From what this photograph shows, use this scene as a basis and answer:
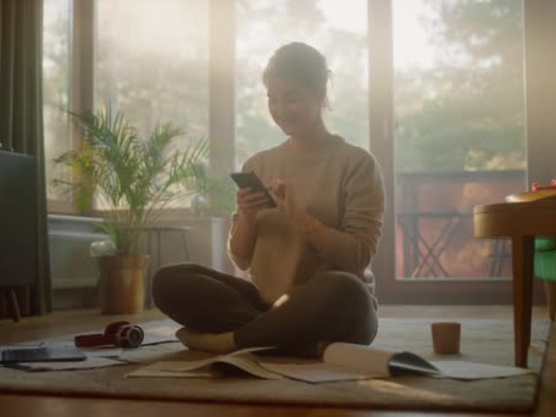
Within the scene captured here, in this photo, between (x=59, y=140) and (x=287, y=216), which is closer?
(x=287, y=216)

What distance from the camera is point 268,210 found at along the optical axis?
7.24 ft

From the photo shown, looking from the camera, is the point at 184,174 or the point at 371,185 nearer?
the point at 371,185

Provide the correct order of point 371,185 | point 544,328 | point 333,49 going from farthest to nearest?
point 333,49 → point 544,328 → point 371,185

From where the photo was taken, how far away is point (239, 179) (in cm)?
194

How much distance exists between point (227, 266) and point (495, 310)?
185 centimetres

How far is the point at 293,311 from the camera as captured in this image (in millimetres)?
1894

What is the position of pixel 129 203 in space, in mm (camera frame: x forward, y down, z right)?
(4480, -33, -879)

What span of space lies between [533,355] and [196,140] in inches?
140

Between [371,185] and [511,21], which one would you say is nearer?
[371,185]

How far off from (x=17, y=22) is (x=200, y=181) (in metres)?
1.40

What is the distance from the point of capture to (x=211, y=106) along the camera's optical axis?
17.4ft

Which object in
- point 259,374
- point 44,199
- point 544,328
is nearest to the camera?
point 259,374

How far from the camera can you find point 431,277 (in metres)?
4.93

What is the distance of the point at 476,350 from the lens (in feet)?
7.44

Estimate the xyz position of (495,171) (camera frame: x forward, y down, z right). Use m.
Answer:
(4.83, -0.24, 1.38)

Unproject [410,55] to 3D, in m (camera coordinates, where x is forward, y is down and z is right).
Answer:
(5.00, -1.01, 0.87)

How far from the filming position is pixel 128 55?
5485mm

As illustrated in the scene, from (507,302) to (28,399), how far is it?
3.76m

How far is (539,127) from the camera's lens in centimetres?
468

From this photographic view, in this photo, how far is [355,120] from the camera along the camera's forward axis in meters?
5.07

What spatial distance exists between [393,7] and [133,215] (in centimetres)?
219

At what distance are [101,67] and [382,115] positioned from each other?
210 cm
